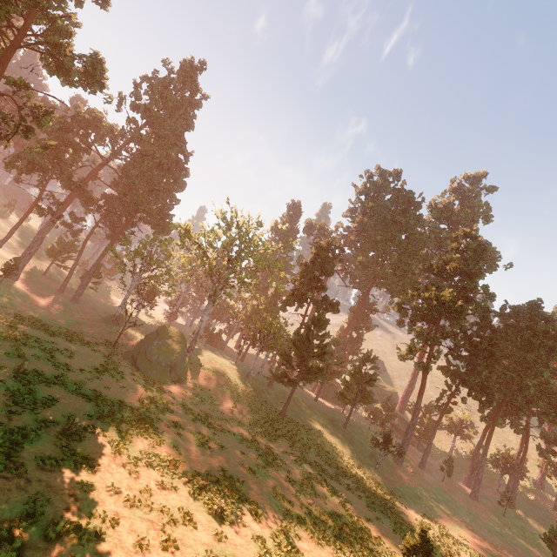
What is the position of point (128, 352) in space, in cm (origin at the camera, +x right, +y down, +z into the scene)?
(-1728, 857, 3206)

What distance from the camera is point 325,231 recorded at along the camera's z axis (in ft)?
206

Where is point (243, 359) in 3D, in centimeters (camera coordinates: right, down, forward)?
(-657, 1517, 5191)

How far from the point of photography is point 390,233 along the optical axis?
199 ft

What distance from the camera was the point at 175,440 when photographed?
19.8m

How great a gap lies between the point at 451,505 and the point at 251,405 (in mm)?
27174

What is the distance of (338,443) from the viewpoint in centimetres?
3469

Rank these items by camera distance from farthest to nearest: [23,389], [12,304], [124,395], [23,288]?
[23,288]
[12,304]
[124,395]
[23,389]

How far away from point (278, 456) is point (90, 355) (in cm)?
1997

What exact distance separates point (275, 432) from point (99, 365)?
62.8ft

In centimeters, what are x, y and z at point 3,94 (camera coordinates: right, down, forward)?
(-2255, -1512, 2288)

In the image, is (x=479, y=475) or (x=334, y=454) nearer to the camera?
(x=334, y=454)

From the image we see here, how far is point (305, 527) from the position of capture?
1742 cm

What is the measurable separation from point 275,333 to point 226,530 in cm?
2786

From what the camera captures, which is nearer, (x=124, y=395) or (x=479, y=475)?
(x=124, y=395)

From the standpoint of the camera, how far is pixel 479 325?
42.4 metres

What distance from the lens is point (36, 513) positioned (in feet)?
33.0

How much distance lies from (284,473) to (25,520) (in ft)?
58.8

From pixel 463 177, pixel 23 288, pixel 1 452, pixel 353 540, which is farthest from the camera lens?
pixel 463 177

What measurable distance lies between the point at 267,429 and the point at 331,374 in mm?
19348

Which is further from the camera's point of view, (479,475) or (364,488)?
(479,475)

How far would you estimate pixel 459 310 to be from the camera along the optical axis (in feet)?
121

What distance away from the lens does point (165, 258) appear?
1588 inches
